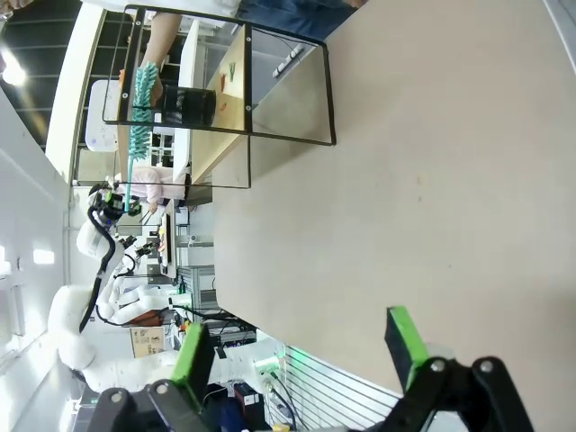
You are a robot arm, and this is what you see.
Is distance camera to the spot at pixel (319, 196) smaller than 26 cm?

Nope.

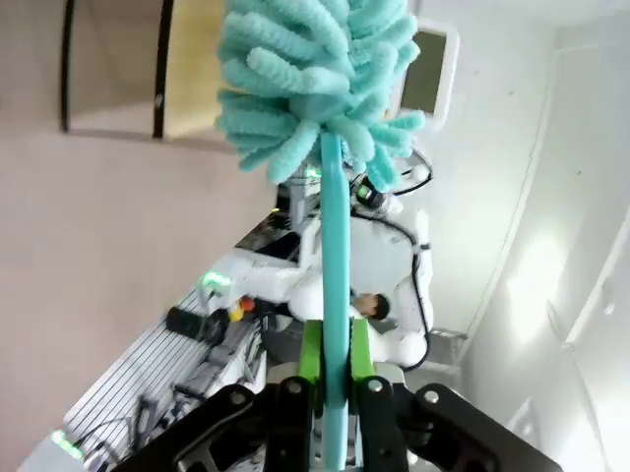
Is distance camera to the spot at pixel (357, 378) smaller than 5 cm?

Nope.

